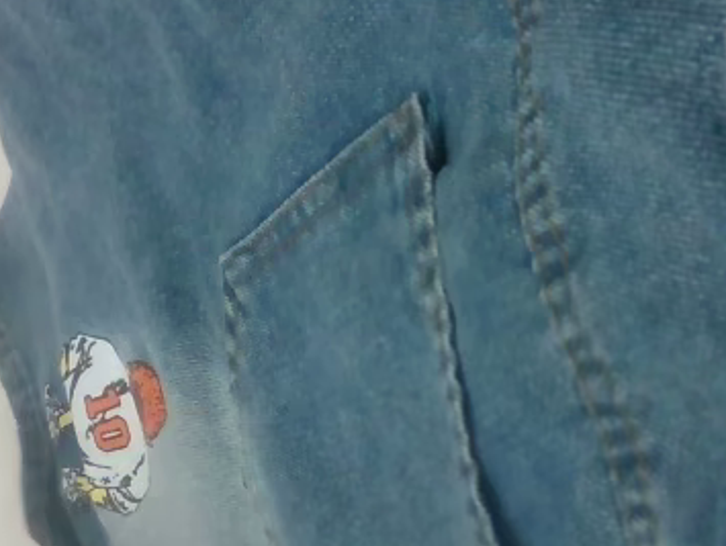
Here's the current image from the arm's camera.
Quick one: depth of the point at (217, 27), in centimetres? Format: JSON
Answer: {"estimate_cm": 24.5}
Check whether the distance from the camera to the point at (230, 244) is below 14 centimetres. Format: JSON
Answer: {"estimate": false}
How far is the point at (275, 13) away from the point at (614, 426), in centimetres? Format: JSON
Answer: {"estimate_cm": 10.0}
